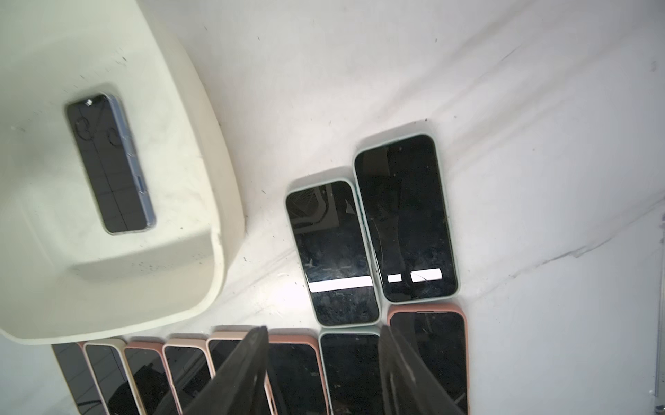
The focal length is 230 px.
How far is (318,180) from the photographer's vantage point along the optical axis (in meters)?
0.24

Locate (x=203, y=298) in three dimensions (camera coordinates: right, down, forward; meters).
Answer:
(-0.101, 0.071, 0.194)

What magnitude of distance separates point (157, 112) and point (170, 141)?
0.105 ft

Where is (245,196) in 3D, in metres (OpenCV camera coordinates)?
(-0.086, -0.011, 0.254)

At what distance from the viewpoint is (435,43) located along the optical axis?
19.2 cm

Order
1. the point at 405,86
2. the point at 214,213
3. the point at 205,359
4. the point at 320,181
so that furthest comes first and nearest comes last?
the point at 205,359, the point at 320,181, the point at 405,86, the point at 214,213

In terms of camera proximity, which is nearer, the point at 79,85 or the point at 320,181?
the point at 320,181

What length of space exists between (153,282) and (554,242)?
0.43 metres

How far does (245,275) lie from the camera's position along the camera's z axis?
27.5 centimetres

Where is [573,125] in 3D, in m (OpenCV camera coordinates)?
(0.199, -0.061, 0.185)

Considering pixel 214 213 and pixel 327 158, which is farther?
pixel 327 158

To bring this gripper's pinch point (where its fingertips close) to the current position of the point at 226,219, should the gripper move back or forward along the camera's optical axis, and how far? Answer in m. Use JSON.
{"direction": "forward", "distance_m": 0.099}

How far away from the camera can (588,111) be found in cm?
18.2

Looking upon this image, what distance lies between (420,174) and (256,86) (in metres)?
0.17

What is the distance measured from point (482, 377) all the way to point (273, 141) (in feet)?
1.03

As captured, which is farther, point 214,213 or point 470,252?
point 470,252

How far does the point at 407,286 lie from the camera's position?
234 mm

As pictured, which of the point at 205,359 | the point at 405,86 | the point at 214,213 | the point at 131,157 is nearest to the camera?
the point at 214,213

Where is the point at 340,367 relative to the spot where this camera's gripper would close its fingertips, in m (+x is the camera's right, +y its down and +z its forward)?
(0.017, 0.118, 0.168)

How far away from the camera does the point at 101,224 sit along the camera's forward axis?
302 millimetres

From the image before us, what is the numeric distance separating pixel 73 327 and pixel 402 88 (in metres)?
0.42

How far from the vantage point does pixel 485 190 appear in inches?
8.15

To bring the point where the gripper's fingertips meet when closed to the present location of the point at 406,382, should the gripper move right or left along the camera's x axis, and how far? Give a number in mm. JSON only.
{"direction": "right", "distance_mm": 25}

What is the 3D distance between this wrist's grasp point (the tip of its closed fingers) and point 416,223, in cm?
15.4

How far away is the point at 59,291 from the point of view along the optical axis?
1.058ft

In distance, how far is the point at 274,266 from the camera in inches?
10.45

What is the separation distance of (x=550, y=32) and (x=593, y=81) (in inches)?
1.90
